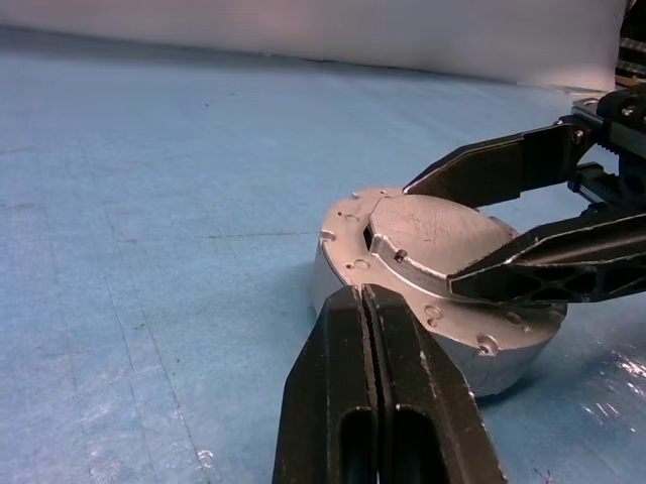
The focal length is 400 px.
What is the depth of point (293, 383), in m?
0.07
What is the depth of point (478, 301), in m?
0.13
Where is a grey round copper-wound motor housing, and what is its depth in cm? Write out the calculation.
Position in the image: (391, 239)
Opposite edges: (323, 222), (549, 340)
Apparent span = sqrt((549 - 323)**2 + (340 - 222)**2) = 255 px
Real span ~ 8.4 cm
Depth = focal length * real span / apparent span = 400 * 8.4 / 255 = 13.2 cm
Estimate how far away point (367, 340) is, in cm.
7.3
